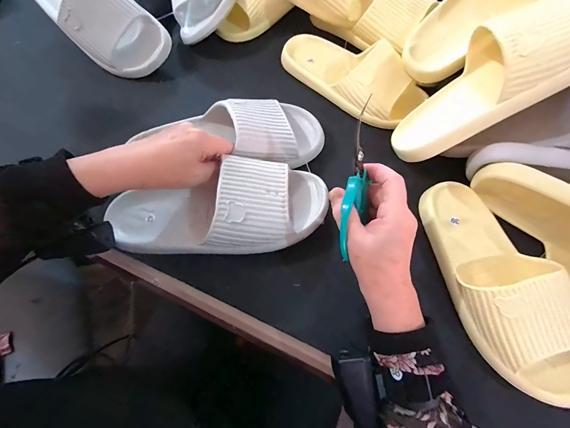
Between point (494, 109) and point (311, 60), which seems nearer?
point (494, 109)

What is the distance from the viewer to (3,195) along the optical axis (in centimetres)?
24.9

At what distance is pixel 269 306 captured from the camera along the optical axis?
0.32 m

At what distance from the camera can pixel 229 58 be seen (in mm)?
472

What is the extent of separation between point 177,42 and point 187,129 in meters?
0.28

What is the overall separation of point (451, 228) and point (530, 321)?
0.392ft

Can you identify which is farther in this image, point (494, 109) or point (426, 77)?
point (426, 77)

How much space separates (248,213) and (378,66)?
28.9 cm

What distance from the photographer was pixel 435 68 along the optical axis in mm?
370

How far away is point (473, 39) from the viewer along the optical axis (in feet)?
1.06

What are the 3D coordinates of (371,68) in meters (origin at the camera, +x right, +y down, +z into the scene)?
(0.124, -0.210, 0.387)

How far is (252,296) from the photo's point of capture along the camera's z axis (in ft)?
1.08

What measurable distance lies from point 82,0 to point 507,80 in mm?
571

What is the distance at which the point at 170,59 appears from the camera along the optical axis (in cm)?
45.2

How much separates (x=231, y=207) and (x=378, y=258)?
0.519ft

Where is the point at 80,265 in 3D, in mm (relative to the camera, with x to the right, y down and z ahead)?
(-494, 125, 648)

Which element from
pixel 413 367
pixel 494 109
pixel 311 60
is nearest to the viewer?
pixel 413 367

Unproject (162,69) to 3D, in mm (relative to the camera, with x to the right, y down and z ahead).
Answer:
(-208, -245, 455)

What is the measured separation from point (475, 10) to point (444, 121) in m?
0.15

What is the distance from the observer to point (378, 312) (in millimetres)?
248

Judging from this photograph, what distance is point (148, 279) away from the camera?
1.078ft

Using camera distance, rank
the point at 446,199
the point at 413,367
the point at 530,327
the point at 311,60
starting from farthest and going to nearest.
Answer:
the point at 311,60 → the point at 446,199 → the point at 530,327 → the point at 413,367

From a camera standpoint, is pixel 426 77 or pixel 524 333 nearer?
pixel 524 333
